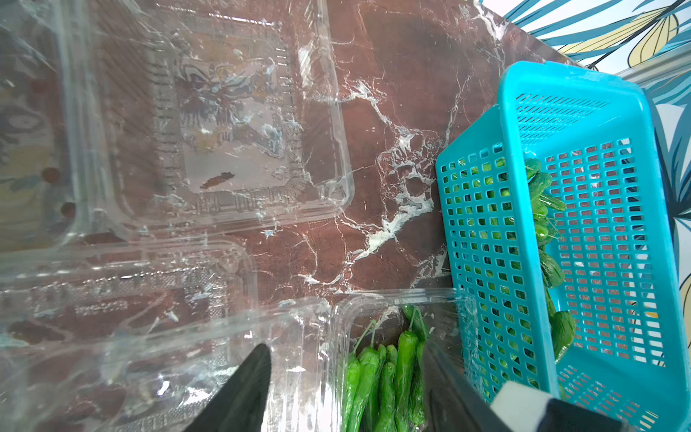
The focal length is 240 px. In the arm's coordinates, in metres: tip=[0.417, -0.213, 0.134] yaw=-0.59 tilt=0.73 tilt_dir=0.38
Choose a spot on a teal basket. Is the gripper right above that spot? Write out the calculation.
Teal basket: pixel (569, 116)
Going straight down, the gripper lands at: (281, 296)
Gap right in the picture ≈ 0.295 m
Gap up in the picture ≈ 0.170 m
Picture right, in the arm's axes = (cos(yaw), sin(yaw)) = (cos(-0.59), sin(-0.59)) = (0.831, -0.556)
Picture up, in the arm's axes = (-sin(yaw), cos(yaw)) = (0.556, 0.831)
Move = gap right · picture right + gap up · picture up = 0.295 · (0.831, -0.556) + 0.170 · (0.556, 0.831) = (0.340, -0.023) m
New position = tip + move = (0.417, -0.213) + (0.340, -0.023) = (0.757, -0.236) m
Distance to move = √(0.340² + (-0.023)²) = 0.341 m
Lined up (within 0.02 m)? 0.341 ≥ 0.02, so no
